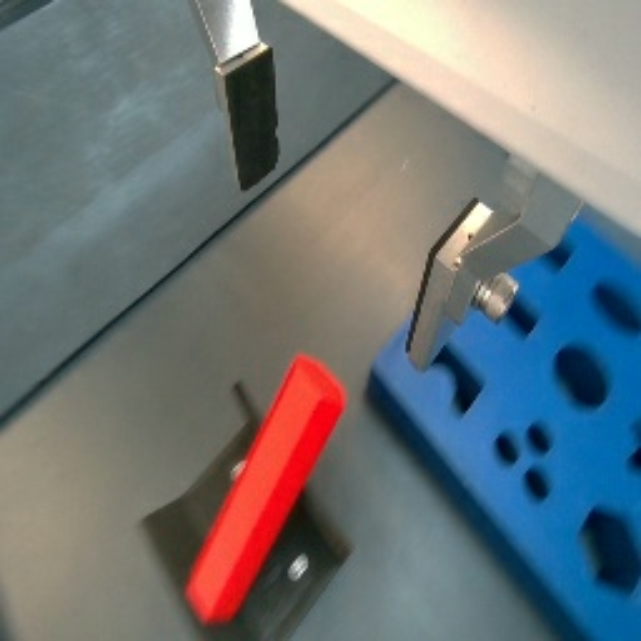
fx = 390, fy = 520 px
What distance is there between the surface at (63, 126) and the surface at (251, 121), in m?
0.302 m.
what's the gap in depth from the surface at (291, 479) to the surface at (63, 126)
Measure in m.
0.102 m.
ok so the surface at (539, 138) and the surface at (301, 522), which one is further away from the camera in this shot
The surface at (301, 522).
